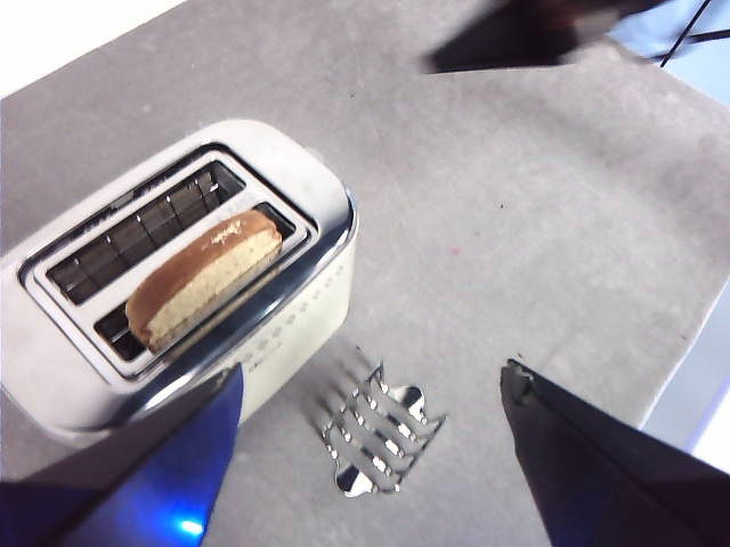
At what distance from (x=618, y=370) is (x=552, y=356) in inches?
2.65

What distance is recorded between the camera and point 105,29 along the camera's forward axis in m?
0.68

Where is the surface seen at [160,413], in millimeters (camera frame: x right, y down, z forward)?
(-42, 27, 102)

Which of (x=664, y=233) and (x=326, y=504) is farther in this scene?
(x=664, y=233)

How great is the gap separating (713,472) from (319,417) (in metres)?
0.43

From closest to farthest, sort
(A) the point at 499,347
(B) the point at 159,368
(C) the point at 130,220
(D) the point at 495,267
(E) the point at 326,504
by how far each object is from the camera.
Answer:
(B) the point at 159,368 → (C) the point at 130,220 → (E) the point at 326,504 → (A) the point at 499,347 → (D) the point at 495,267

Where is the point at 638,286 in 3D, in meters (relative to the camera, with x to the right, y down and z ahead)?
(0.292, 0.014, 0.576)

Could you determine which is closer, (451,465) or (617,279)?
(451,465)

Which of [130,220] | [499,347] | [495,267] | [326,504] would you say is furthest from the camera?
[495,267]

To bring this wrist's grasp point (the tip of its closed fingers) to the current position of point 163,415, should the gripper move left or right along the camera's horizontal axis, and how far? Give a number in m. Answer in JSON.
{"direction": "left", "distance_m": 0.040}

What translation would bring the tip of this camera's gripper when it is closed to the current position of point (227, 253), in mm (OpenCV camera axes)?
(-85, -39, 169)

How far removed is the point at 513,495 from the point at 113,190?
416 mm

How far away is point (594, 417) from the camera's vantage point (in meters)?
0.10

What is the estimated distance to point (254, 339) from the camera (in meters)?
0.34

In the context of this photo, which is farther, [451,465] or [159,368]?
[451,465]

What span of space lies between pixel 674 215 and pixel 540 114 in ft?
0.69

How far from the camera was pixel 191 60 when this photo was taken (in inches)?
26.98

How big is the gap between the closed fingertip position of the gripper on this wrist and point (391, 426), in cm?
37.3

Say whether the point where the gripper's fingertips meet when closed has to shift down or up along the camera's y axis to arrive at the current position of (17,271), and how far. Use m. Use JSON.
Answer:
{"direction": "up", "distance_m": 0.028}

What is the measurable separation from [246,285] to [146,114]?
406 millimetres

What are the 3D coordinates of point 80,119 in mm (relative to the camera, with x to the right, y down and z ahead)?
(-349, -185, 620)

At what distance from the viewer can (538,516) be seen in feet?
1.51

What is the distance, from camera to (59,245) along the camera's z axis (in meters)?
0.35

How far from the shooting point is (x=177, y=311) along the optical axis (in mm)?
300

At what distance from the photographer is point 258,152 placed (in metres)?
0.40

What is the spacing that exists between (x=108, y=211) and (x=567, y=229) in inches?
18.79

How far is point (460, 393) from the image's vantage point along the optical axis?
0.51 metres
